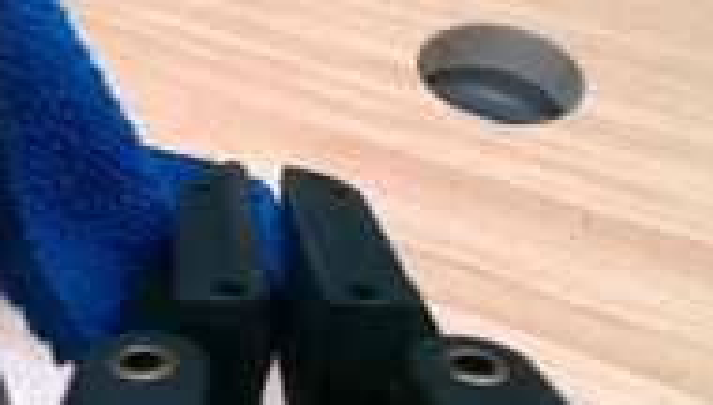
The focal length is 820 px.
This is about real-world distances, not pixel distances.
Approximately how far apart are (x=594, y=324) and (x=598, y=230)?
31 millimetres

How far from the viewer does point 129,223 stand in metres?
0.092

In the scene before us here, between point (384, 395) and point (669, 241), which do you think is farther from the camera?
point (669, 241)

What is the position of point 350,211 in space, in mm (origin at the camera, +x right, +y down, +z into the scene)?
(-1, 1, 97)

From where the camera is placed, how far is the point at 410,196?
223 mm

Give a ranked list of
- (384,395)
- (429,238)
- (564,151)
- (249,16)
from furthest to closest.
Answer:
(249,16) > (564,151) > (429,238) > (384,395)

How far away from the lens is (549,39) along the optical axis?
28.0 centimetres

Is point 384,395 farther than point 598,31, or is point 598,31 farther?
point 598,31

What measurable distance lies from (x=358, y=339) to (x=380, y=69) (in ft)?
0.626

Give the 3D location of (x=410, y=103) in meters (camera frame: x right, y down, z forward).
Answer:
(0.015, -0.030, 0.250)

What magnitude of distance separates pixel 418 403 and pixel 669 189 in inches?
7.32

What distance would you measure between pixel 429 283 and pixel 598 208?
0.178 feet

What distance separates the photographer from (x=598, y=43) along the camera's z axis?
28.1 cm

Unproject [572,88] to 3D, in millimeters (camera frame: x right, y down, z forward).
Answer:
(64, -35, 268)

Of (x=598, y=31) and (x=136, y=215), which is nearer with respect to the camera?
(x=136, y=215)

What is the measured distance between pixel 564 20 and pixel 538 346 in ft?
0.442

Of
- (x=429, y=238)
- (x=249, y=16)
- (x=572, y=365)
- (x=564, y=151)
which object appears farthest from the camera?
(x=249, y=16)

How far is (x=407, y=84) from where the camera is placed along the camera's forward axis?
0.840 feet

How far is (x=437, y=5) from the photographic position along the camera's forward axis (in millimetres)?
287

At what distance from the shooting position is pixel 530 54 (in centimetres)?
27.6

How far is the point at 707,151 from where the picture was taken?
0.821 feet

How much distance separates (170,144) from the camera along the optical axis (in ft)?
0.741
